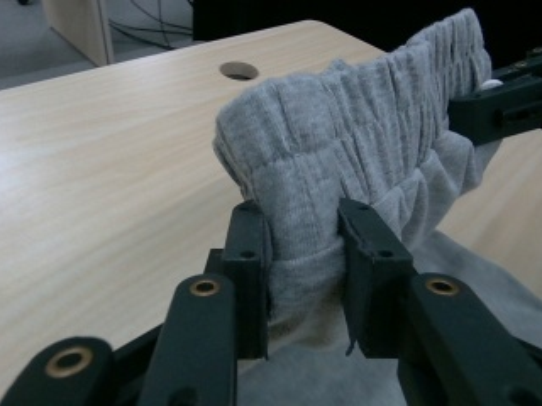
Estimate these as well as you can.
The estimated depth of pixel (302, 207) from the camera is 9.3 centimetres.
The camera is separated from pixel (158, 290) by 23.7 centimetres.
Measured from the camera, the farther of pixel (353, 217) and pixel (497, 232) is pixel (497, 232).
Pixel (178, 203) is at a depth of 29.2 centimetres.
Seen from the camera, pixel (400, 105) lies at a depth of 14.7 centimetres.
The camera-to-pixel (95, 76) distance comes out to 40.1 centimetres.
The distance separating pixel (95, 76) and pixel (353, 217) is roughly 40.2 centimetres.
